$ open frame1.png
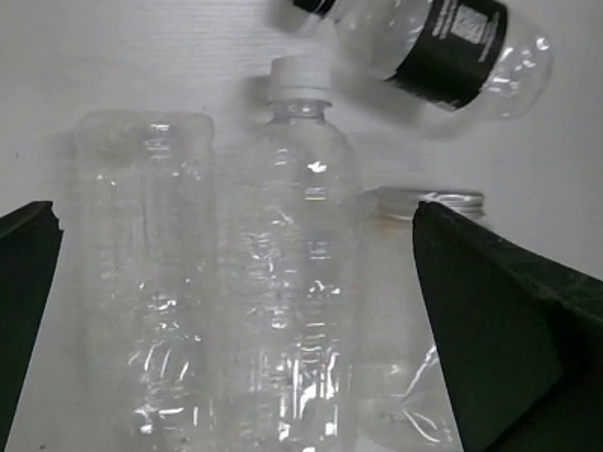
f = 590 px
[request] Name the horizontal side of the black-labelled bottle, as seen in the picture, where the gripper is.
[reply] Left.
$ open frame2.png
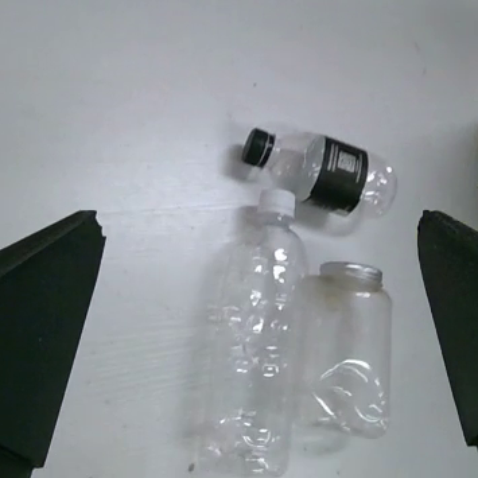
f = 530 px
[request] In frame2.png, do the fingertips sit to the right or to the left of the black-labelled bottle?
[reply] Left.
